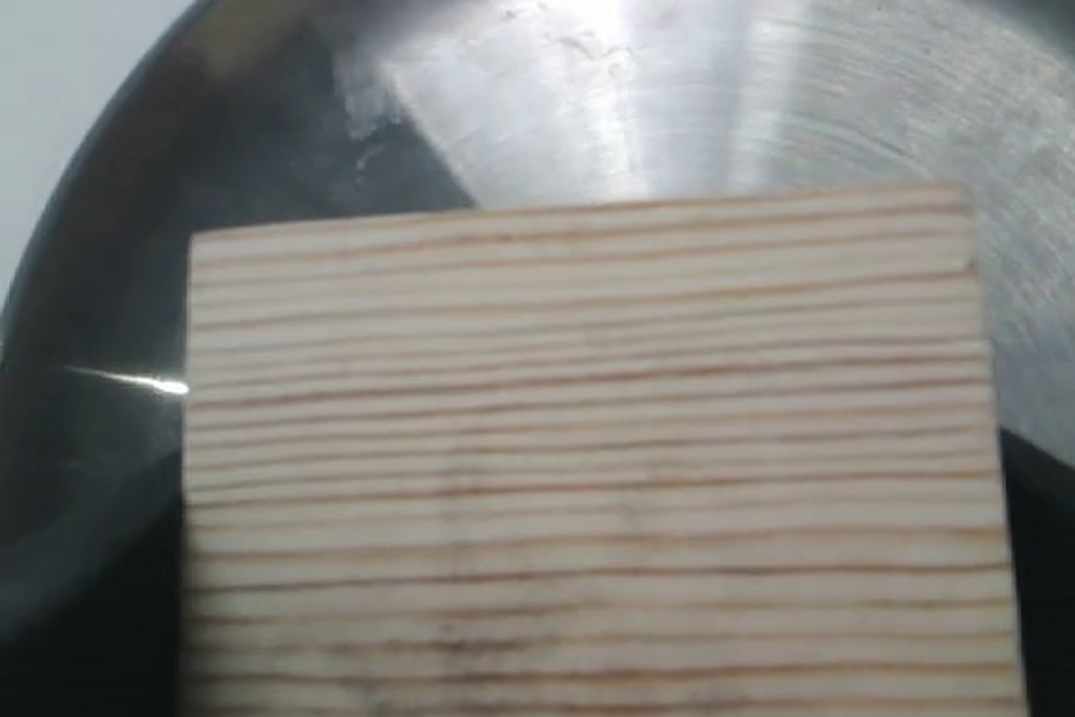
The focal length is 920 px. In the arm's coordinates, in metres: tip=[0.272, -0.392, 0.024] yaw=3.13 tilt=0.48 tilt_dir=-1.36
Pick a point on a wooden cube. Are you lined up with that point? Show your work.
Wooden cube: at (598, 486)
Spot straight below the gripper: (606, 519)
Offset right in the picture: about 0.004 m
Offset up in the picture: about 0.009 m
Picture right, in the arm's axes = (cos(yaw), sin(yaw)) = (cos(3.13), sin(3.13)) = (-1.000, 0.012)
Picture up, in the arm's axes = (-sin(yaw), cos(yaw)) = (-0.012, -1.000)
Move = offset right * picture right + offset up * picture up = 0.004 * (-1.000, 0.012) + 0.009 * (-0.012, -1.000) = (-0.004, -0.009) m
Target = tip + move = (0.272, -0.392) + (-0.004, -0.009) = (0.268, -0.401) m
Length of the move = sqrt((-0.004)^2 + (-0.009)^2) = 0.010 m
Lined up (within 0.02 m)? 0.010 < 0.02, so yes
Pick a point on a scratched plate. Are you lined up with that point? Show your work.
Scratched plate: at (747, 55)
Spot straight below the gripper: (606, 519)
Offset right in the picture: about 0.022 m
Offset up in the picture: about 0.079 m
Picture right, in the arm's axes = (cos(yaw), sin(yaw)) = (cos(3.13), sin(3.13)) = (-1.000, 0.012)
Picture up, in the arm's axes = (-sin(yaw), cos(yaw)) = (-0.012, -1.000)
Move = offset right * picture right + offset up * picture up = 0.022 * (-1.000, 0.012) + 0.079 * (-0.012, -1.000) = (-0.023, -0.079) m
Target = tip + move = (0.272, -0.392) + (-0.023, -0.079) = (0.249, -0.471) m
Length of the move = sqrt((-0.023)^2 + (-0.079)^2) = 0.082 m
Lined up (within 0.02 m)? 0.082 >= 0.02, so no
